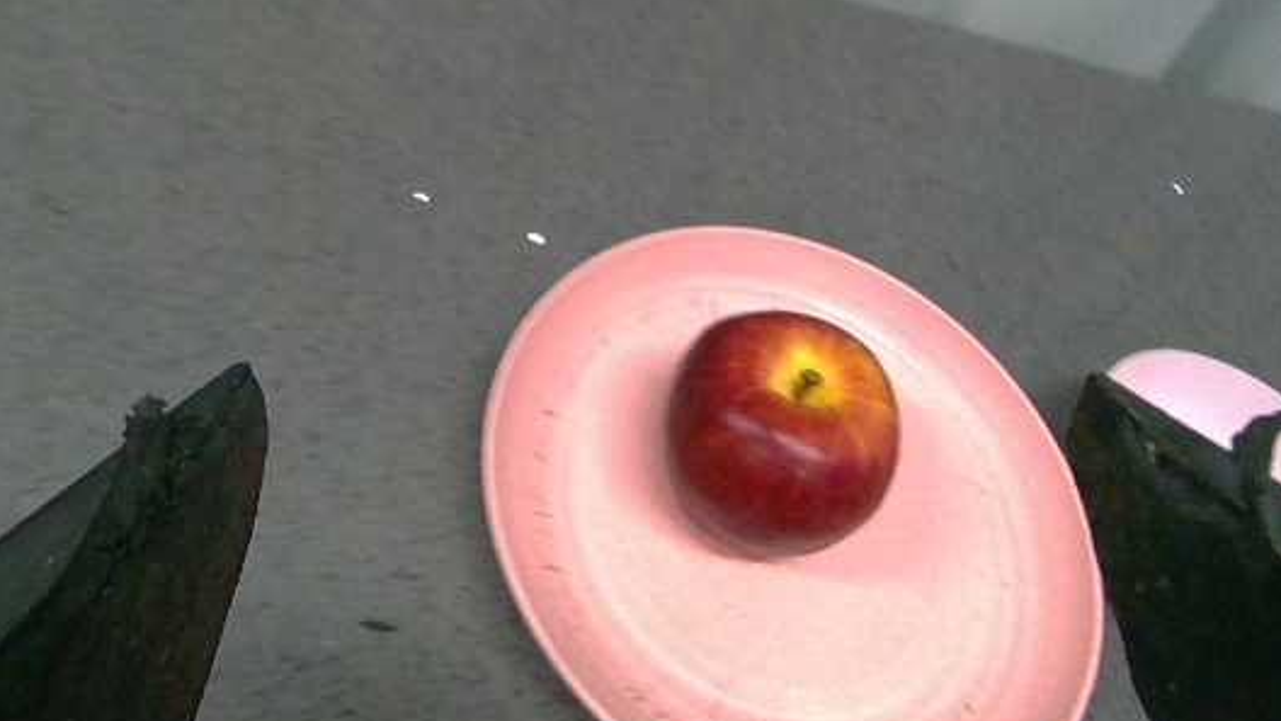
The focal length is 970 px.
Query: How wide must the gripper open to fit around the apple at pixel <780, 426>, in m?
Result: 0.072m
